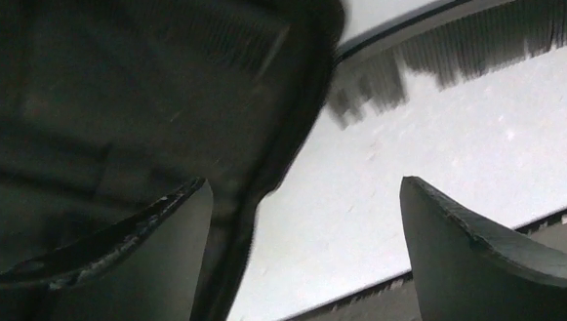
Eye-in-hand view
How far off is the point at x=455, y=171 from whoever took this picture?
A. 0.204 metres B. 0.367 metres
A
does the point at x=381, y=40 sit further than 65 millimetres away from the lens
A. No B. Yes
B
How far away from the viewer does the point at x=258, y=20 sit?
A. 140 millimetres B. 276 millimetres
A
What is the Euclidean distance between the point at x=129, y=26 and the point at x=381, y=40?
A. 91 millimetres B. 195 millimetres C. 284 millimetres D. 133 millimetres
A
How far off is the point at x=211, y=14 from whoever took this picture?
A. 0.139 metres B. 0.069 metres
A
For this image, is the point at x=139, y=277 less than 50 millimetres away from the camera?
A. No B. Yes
A
